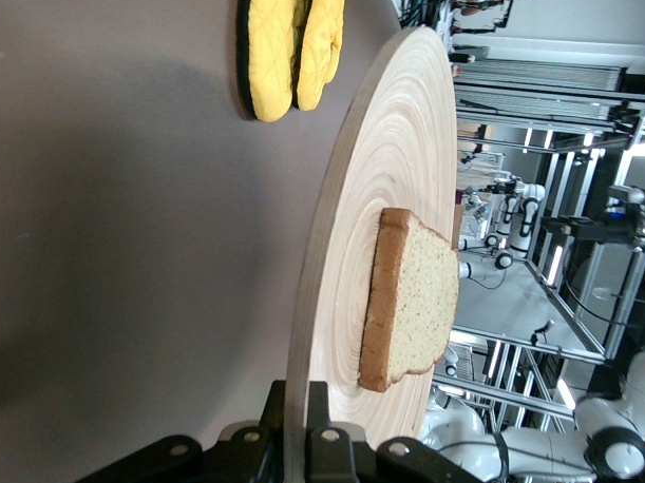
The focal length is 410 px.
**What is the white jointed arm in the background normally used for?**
It is a robot arm, normally used to move and handle objects automatically.

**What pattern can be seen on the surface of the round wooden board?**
Curved wood grain rings

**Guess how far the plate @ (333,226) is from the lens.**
About 13.1 cm from the camera.

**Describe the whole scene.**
A black gripper holds the edge of a round wooden board with a slice of bread on it, above a plain grey-brown surface. A yellow quilted item with dark edging lies nearby. The view is turned sideways, and the background shows a workspace with white robot arms, metal frames and bright lights.

